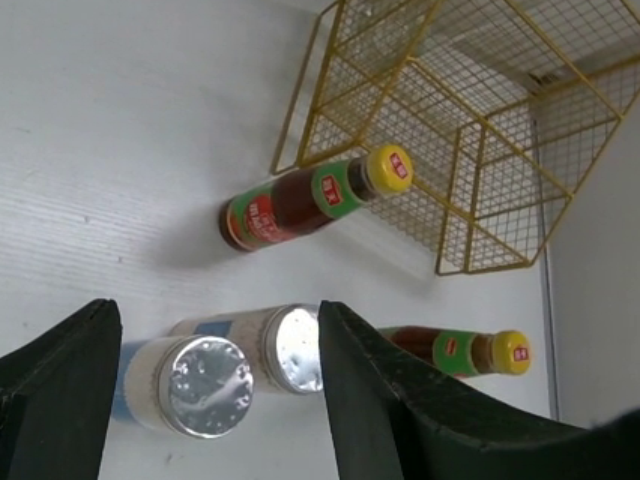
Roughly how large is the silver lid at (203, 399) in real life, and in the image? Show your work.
Physical span: about 5.4 cm
Edges: (199, 436), (212, 338)
Span in the image = sqrt((212 - 199)^2 + (436 - 338)^2) = 99 px
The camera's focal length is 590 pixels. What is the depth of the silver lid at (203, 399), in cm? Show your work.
Depth = focal length * physical span / span in the image = 590 * 5.4 / 99 = 32.2 cm
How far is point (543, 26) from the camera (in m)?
0.801
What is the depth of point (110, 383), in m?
0.140
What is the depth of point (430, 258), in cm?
68.6
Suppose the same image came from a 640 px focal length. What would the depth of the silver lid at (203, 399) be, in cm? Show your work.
Depth = focal length * physical span / span in the image = 640 * 5.4 / 99 = 34.9 cm
